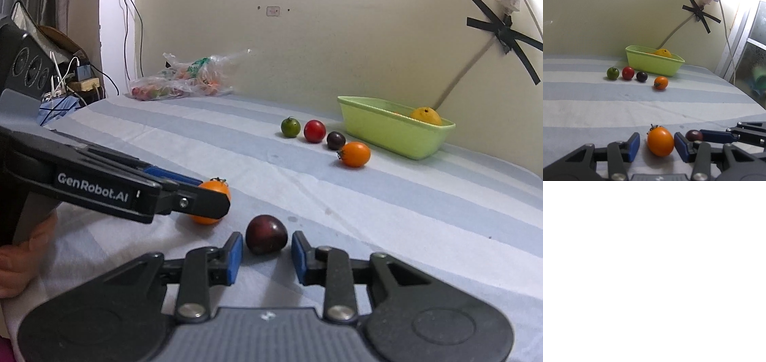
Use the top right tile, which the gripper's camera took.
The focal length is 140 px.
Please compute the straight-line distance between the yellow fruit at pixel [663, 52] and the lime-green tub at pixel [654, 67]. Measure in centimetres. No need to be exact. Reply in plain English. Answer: Going straight from the yellow fruit at pixel [663, 52] to the lime-green tub at pixel [654, 67] covers 11 centimetres.
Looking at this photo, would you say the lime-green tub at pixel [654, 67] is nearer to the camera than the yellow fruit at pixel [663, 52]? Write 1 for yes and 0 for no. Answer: 1
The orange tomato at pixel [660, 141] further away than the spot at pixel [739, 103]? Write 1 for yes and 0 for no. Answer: 0
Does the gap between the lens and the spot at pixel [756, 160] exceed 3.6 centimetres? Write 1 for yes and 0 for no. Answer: 1
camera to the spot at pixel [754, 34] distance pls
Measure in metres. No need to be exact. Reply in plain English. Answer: The spot at pixel [754, 34] has a depth from the camera of 0.55 metres.
